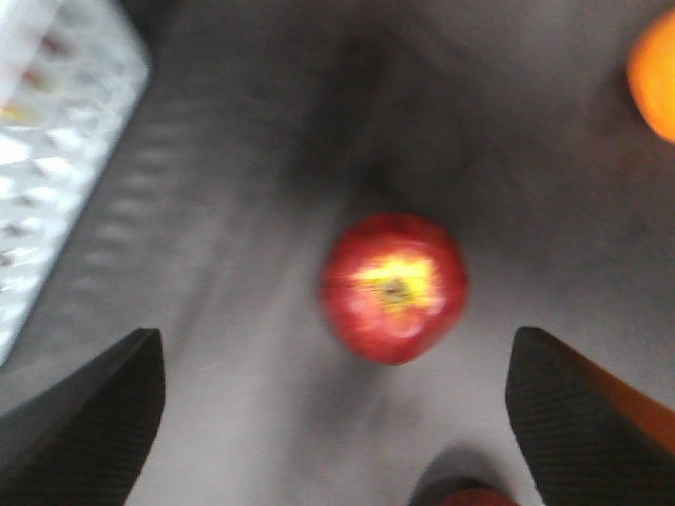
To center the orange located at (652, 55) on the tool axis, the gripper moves 17.4 cm to the right and 5.9 cm up.
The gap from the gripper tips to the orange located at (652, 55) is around 27.6 cm.
